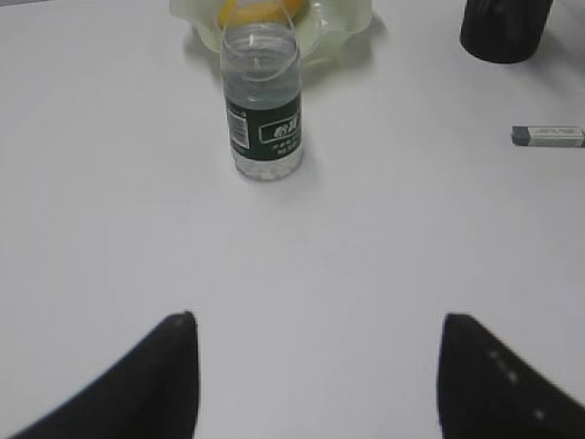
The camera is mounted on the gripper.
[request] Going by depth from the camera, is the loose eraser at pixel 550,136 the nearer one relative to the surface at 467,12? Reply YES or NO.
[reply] YES.
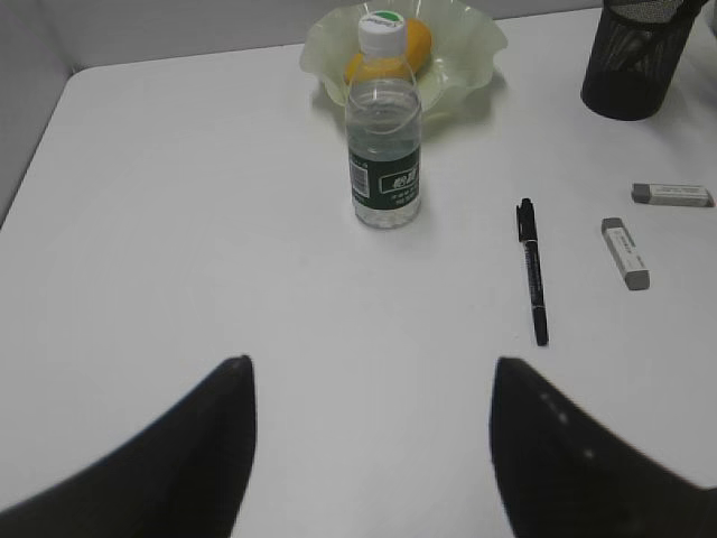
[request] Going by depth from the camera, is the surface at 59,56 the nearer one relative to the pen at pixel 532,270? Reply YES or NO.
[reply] NO.
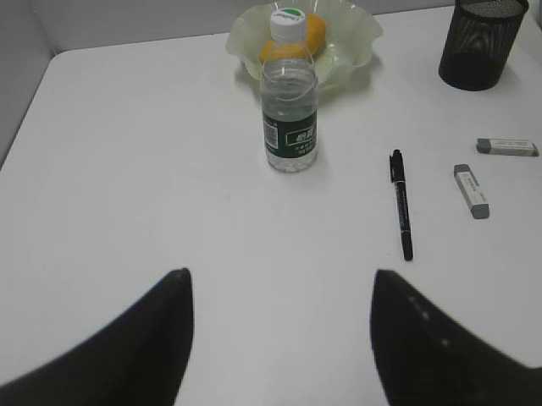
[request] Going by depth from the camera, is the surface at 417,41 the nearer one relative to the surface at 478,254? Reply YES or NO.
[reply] NO.
